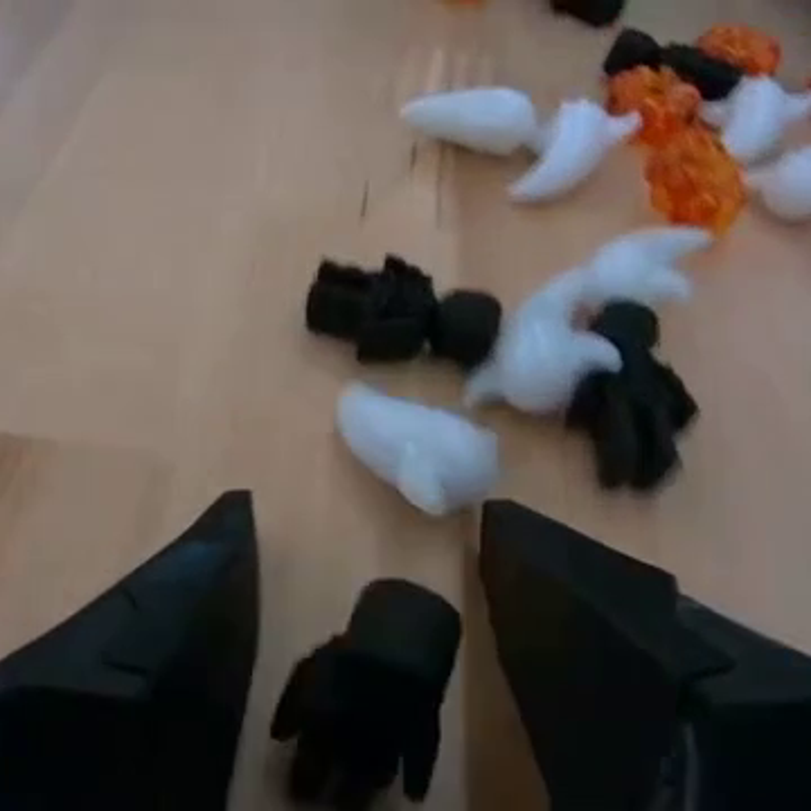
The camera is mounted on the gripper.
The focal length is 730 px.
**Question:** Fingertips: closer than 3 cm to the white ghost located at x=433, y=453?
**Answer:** yes

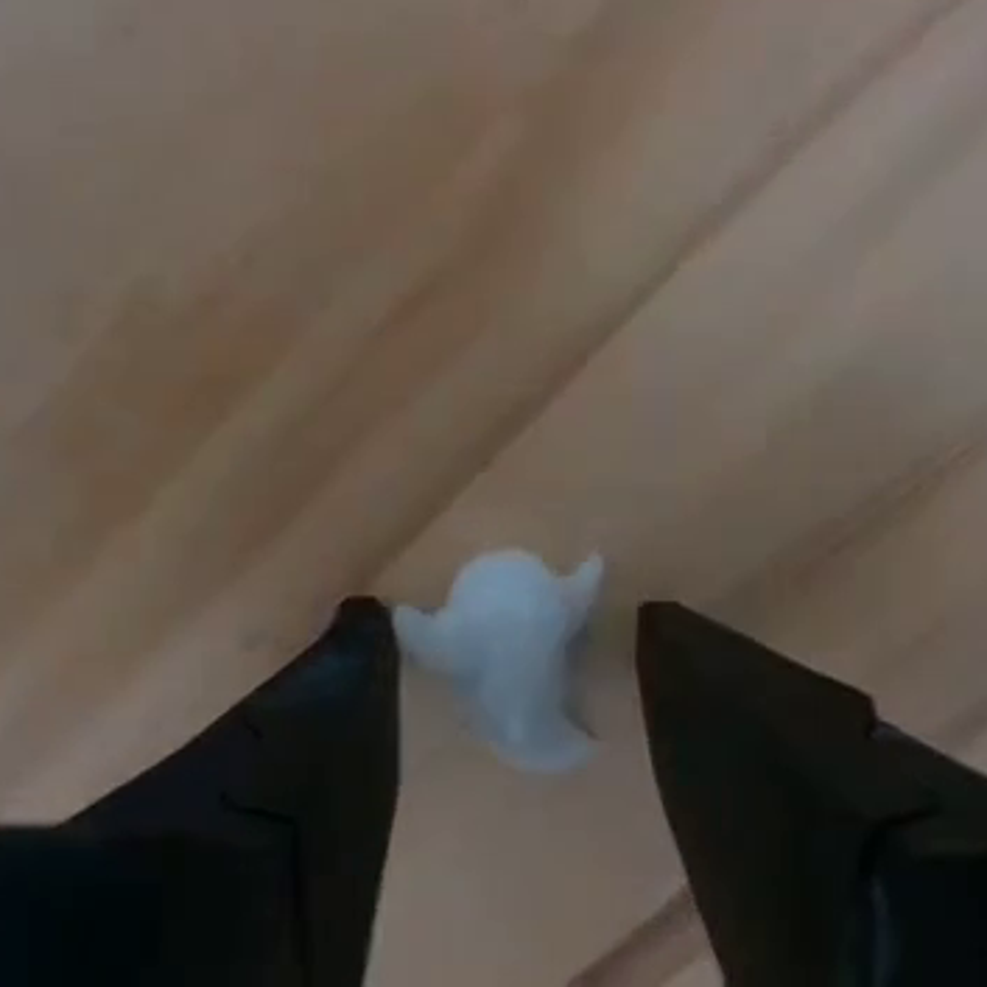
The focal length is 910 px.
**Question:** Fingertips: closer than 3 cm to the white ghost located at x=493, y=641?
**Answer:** yes

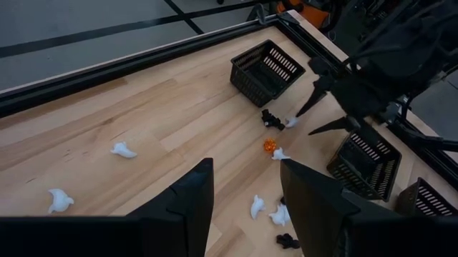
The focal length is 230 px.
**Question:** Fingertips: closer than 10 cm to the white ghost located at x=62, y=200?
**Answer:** no

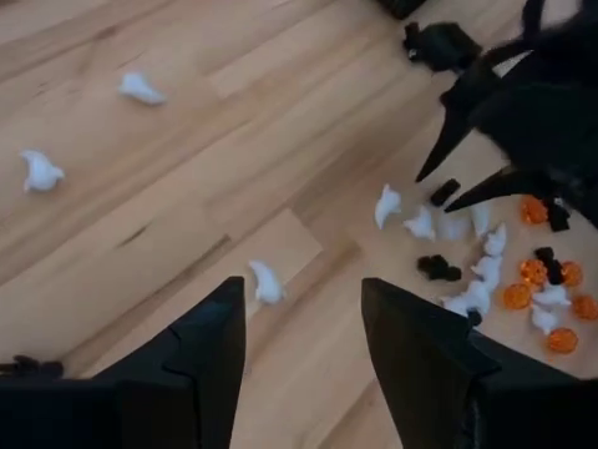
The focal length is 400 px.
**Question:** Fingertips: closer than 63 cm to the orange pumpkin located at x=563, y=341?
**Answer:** yes

